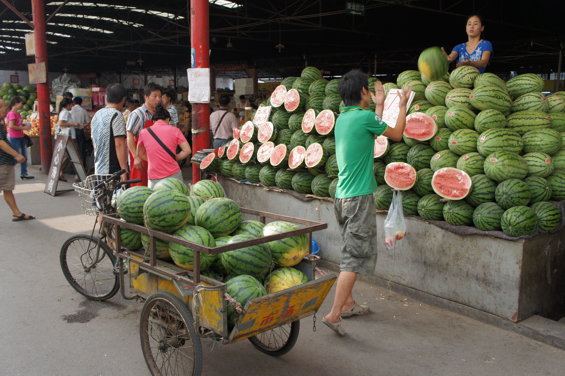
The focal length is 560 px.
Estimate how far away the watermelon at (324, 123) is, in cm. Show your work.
Endpoints: (326, 109), (326, 135)
Actual size ≈ 26.0 cm
Size in pixels = 135 − 109 = 26 px
Depth = focal length × actual size ÷ size in pixels = 560 × 26.0 ÷ 26 = 560.0 cm
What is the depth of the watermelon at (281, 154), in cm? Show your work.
Endpoints: (279, 144), (279, 167)
Actual size ≈ 24.8 cm
Size in pixels = 167 − 144 = 23 px
Depth = focal length × actual size ÷ size in pixels = 560 × 24.8 ÷ 23 = 603.8 cm
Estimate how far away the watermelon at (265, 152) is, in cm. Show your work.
Endpoints: (268, 141), (261, 163)
Actual size ≈ 25.0 cm
Size in pixels = √((268 − 261)² + (163 − 141)²) = 23 px
Depth = focal length × actual size ÷ size in pixels = 560 × 25.0 ÷ 23 = 608.7 cm
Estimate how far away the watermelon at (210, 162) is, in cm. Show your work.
Endpoints: (212, 152), (212, 172)
Actual size ≈ 23.9 cm
Size in pixels = 172 − 152 = 20 px
Depth = focal length × actual size ÷ size in pixels = 560 × 23.9 ÷ 20 = 669.2 cm
